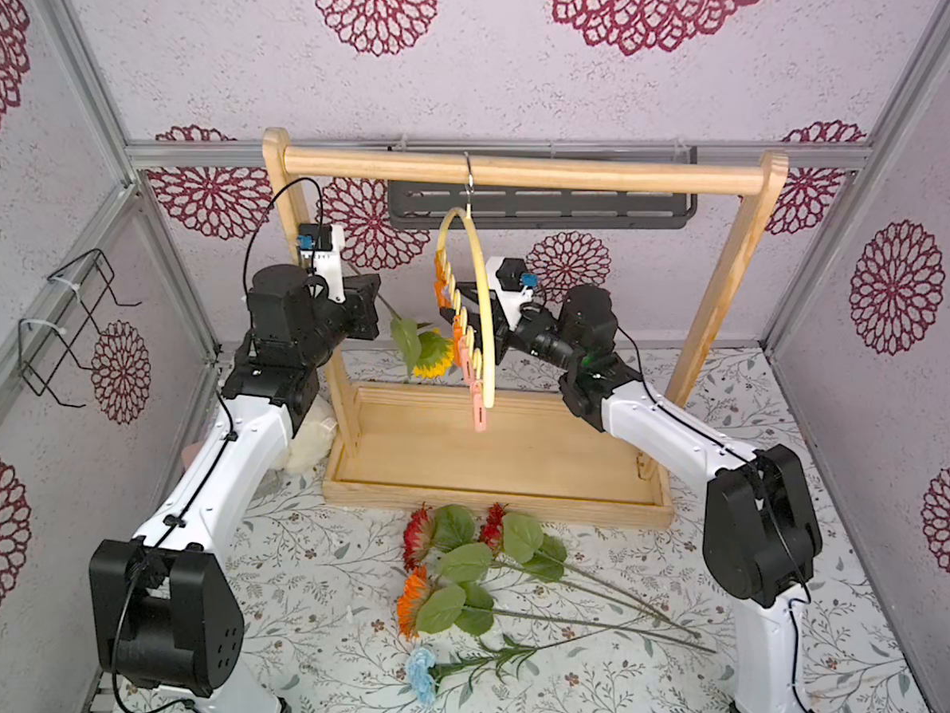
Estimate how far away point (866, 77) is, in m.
0.88
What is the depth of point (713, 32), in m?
0.83
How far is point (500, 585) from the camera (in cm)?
91.6
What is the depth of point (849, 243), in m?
1.05
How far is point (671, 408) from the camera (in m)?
0.65
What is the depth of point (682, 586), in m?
0.91
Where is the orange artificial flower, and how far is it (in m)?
(424, 606), 0.821 m
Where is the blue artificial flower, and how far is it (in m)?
(422, 671), 0.787 m
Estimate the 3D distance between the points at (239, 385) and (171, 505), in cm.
15.2
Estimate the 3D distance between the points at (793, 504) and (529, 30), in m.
0.70
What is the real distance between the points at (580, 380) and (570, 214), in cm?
36.4
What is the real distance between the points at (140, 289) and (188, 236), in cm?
12.7
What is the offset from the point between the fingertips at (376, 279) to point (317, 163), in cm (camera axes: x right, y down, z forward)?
-3.8, -9.0, -16.9
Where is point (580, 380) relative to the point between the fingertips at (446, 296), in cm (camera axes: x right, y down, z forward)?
16.5, 11.6, -8.0
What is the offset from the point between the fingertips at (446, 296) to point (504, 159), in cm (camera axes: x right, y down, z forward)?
6.6, -11.2, -17.8
